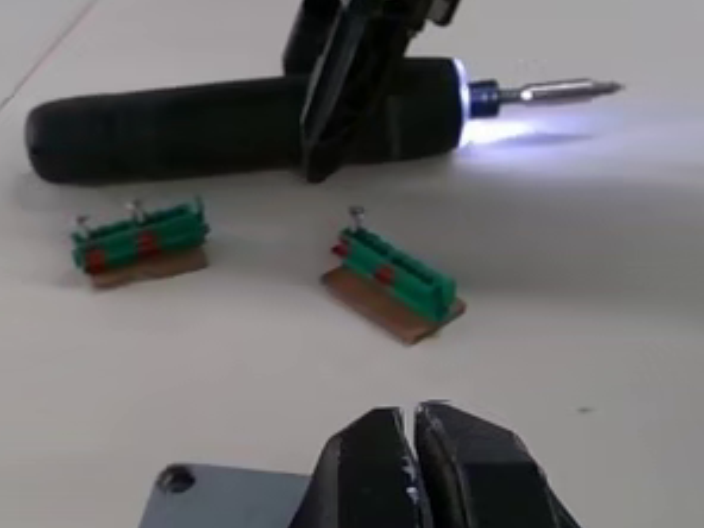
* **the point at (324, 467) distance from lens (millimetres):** 78
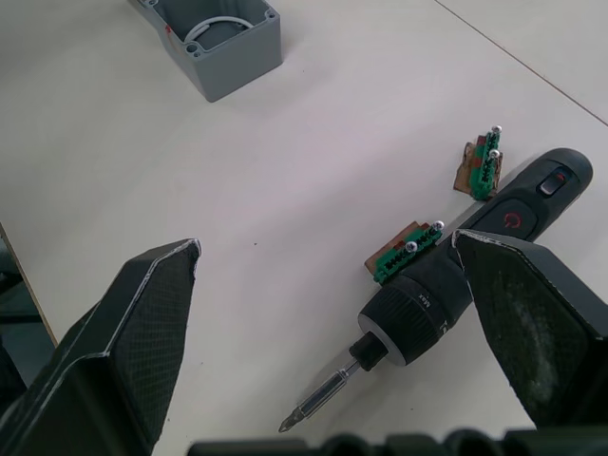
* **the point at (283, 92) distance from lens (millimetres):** 282
